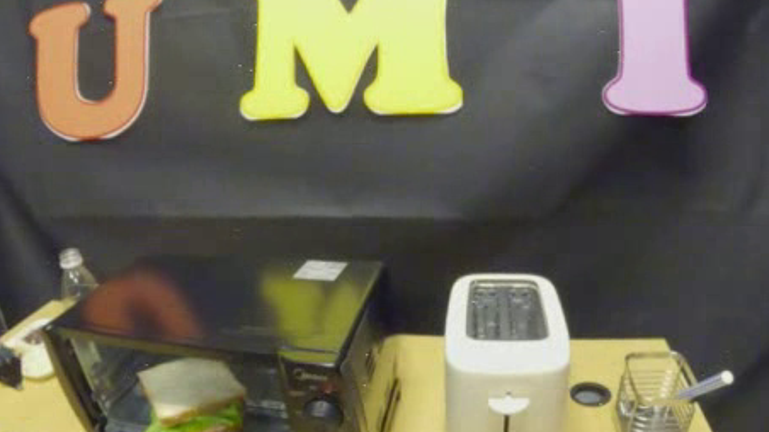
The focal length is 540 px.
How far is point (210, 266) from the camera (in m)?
0.614
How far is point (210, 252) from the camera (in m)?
0.858
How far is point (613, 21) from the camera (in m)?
0.679
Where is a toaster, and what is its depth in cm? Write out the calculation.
Location: (506, 339)
Opposite edges: (446, 372), (567, 372)
Span in pixels = 567 − 446 = 121 px
Real span ≈ 11.1 cm
Distance from the camera = focal length × real span ÷ span in pixels = 540 × 11.1 ÷ 121 = 49.5 cm
